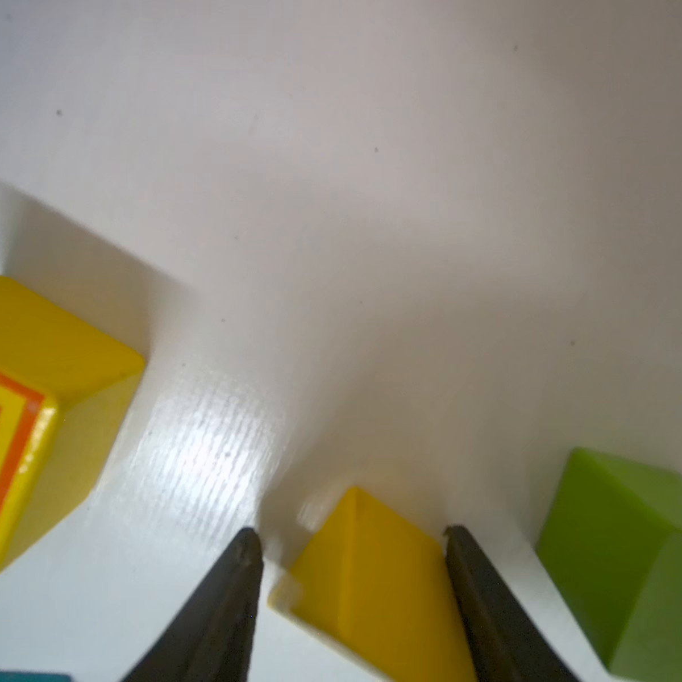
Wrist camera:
1. Would a move to the left bring the gripper in line with the green cube? Return JSON.
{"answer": false}
